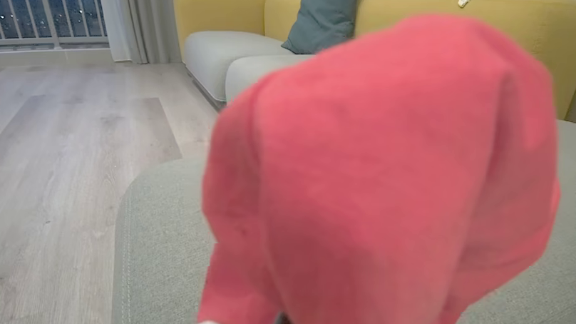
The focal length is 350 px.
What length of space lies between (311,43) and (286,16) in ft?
2.447

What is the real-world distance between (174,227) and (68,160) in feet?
4.296

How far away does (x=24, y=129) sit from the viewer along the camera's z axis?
6.100 ft

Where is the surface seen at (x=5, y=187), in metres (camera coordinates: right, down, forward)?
(-0.944, 0.088, 1.330)

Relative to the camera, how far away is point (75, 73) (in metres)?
3.072

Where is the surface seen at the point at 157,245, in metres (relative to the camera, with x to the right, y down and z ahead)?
(-0.141, 0.092, 0.413)

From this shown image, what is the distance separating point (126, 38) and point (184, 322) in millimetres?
3707

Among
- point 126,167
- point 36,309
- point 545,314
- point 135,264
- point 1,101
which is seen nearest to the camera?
point 545,314

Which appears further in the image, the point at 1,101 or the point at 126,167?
the point at 1,101

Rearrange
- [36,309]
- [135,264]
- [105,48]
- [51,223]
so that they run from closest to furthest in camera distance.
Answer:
[135,264] → [36,309] → [51,223] → [105,48]

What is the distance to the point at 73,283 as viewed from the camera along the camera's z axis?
2.890 ft

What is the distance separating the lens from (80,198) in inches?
49.31

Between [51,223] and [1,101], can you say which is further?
[1,101]

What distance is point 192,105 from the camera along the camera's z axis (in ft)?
7.312

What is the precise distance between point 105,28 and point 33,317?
3273mm

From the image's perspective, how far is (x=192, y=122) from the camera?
1.951 metres

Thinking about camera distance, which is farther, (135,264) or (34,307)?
(34,307)

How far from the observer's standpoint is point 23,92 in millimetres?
2523

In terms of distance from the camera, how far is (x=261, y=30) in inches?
115.51

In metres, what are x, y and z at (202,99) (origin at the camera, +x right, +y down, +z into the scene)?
(-0.517, -0.384, 2.349)

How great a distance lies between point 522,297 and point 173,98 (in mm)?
2326

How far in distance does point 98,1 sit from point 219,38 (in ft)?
6.041

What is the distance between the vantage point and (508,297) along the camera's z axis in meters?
0.312
